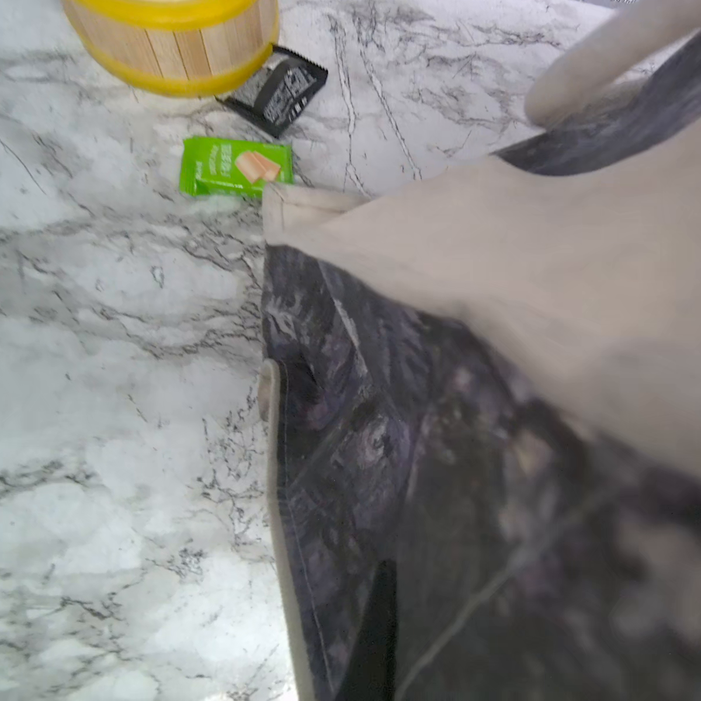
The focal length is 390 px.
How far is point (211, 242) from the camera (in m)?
0.291
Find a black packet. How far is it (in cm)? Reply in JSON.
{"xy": [269, 100], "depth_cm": 30.6}
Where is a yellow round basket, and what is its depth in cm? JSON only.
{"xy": [176, 47], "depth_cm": 27.8}
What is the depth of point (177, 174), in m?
0.299
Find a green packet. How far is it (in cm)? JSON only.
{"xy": [226, 166], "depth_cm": 29.1}
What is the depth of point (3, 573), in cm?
22.3
